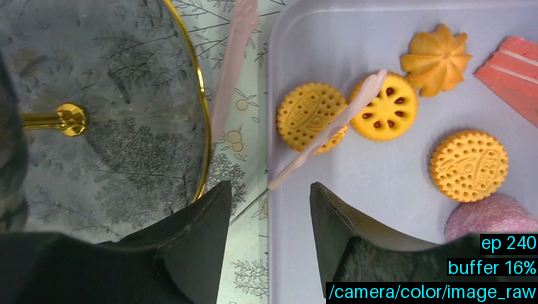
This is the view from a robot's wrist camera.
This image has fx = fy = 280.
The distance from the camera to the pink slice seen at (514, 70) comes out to 17 cm.
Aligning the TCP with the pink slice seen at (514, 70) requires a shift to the right.
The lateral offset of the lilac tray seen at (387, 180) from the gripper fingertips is 8 cm right.
